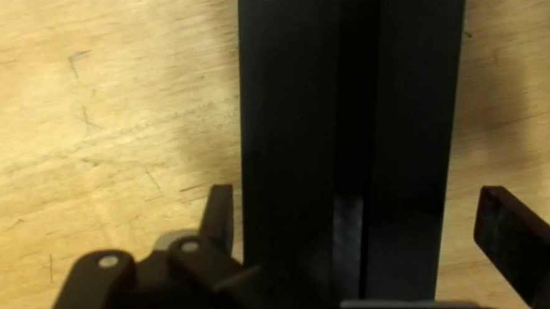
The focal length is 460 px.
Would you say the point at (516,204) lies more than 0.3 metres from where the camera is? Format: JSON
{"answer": false}
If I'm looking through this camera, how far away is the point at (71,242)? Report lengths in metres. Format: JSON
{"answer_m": 0.239}
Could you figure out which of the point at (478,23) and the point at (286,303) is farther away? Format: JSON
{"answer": "point at (478,23)"}
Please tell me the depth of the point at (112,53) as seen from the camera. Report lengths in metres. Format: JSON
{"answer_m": 0.207}
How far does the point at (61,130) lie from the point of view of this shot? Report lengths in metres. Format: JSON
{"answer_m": 0.220}
